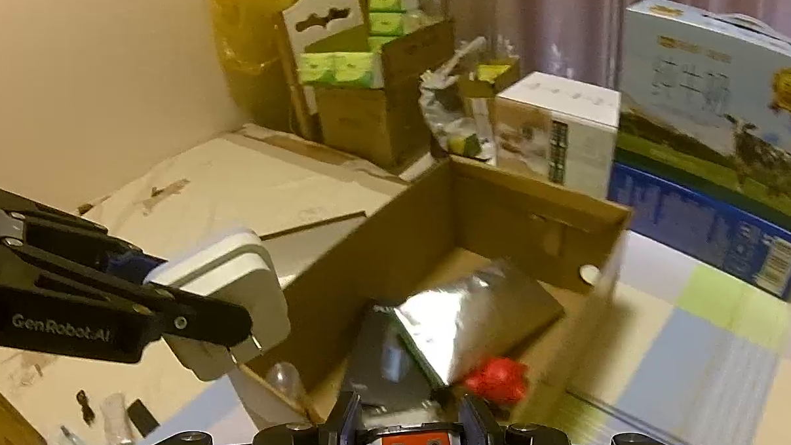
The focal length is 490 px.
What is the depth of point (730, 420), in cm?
38.7
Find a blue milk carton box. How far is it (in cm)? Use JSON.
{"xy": [736, 111], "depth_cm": 41.7}
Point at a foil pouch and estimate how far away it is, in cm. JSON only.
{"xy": [467, 321], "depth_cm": 43.1}
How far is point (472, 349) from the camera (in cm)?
42.2
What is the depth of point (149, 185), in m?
1.46
